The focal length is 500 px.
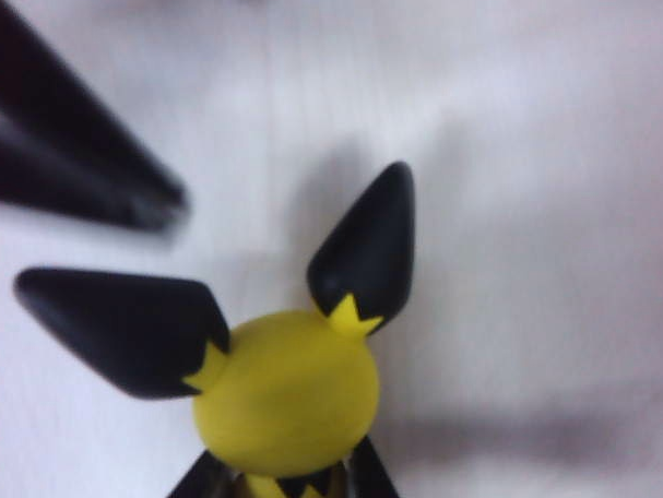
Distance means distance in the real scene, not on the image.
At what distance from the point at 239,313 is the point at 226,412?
0.146 ft

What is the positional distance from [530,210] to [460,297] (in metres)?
0.024

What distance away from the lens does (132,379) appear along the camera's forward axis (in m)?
0.069

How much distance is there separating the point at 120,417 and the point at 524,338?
0.314 feet

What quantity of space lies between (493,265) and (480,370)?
23 mm

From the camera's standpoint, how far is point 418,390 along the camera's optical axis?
0.109 metres

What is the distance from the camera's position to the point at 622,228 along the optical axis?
0.104 m

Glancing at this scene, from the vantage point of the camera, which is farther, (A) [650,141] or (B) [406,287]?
(A) [650,141]

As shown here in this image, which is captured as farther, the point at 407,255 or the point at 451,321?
the point at 451,321

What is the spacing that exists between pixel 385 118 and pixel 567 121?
0.129ft

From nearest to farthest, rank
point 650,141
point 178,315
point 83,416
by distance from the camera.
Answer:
point 178,315
point 650,141
point 83,416

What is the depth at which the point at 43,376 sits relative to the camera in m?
0.126

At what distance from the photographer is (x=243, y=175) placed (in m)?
0.119

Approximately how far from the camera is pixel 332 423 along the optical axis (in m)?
0.076

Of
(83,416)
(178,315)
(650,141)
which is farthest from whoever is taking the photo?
(83,416)

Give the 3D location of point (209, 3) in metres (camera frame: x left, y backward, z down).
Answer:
(0.030, -0.125, -0.061)

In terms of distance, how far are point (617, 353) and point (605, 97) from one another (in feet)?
0.178

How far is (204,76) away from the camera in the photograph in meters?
0.123

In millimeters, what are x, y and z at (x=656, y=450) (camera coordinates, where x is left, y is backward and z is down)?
(-67, -101, 41)

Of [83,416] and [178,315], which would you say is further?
[83,416]

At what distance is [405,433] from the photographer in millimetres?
109

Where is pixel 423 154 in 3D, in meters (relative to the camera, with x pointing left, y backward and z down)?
(-0.021, -0.112, -0.021)

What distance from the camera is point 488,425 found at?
0.350 feet
